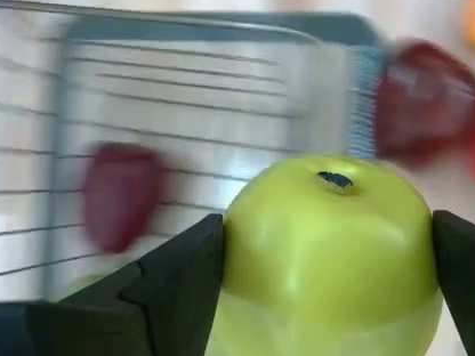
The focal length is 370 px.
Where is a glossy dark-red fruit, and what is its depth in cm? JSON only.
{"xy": [125, 174], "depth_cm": 26.0}
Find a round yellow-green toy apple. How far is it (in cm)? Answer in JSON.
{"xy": [330, 300], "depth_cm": 8.7}
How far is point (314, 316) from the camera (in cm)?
8.8
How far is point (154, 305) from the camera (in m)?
0.065
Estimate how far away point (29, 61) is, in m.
0.334
